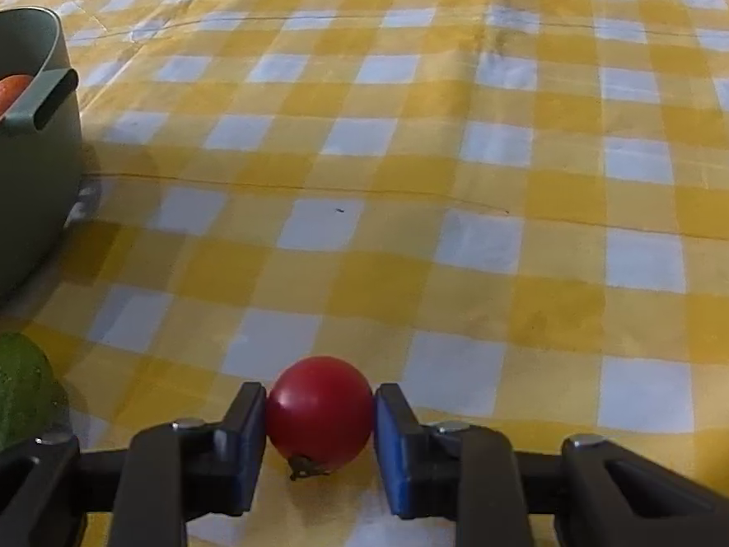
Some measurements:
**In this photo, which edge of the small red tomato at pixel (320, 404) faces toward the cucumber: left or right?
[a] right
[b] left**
[b]

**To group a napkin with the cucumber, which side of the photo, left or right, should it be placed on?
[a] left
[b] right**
[a]

